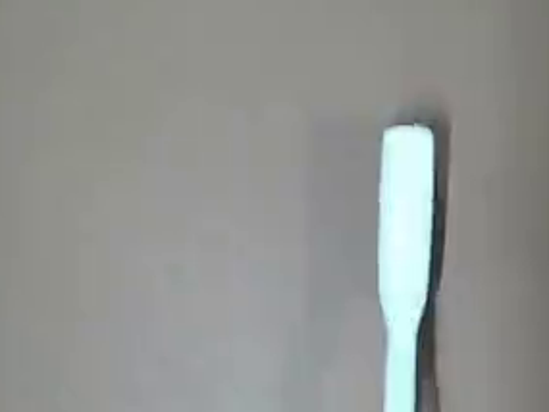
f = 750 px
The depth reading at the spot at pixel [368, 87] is 61.2 cm.
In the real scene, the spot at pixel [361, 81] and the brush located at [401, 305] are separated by 18.6 cm, point to point.
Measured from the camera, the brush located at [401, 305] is 54.6 cm away.
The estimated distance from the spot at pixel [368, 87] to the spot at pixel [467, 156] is 9.6 cm.
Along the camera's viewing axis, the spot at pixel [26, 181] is 66.3 cm out.
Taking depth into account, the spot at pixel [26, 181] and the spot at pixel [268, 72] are 22.6 cm apart.
